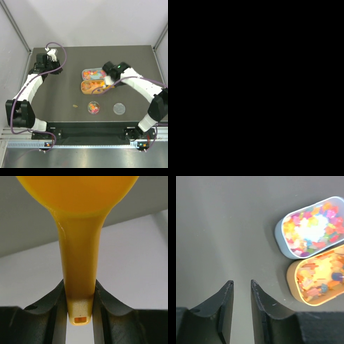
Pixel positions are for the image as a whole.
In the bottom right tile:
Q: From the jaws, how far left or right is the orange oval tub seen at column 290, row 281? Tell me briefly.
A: Just about 4 inches to the right.
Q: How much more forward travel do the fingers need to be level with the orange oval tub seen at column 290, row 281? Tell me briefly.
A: Close to 4 inches.
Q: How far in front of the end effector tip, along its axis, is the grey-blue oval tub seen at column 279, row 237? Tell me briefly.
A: About 7 inches, forward only.
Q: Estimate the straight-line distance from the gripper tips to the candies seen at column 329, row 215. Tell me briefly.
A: Looks like 13 inches.
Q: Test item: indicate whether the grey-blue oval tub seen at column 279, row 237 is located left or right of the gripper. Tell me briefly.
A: It's right for the grey-blue oval tub seen at column 279, row 237.
